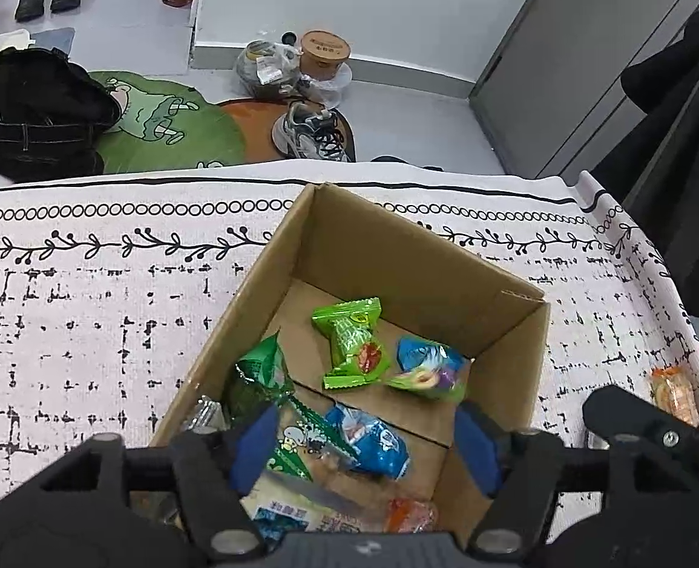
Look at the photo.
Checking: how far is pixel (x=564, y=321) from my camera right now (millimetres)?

Roughly 363 millimetres from the viewpoint.

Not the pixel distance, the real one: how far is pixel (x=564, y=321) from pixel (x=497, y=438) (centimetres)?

30.4 centimetres or so.

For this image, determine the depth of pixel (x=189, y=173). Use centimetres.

The camera is 34.6 centimetres from pixel (x=189, y=173).

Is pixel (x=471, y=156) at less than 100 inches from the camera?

Yep.

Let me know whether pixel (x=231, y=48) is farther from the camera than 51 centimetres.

Yep.

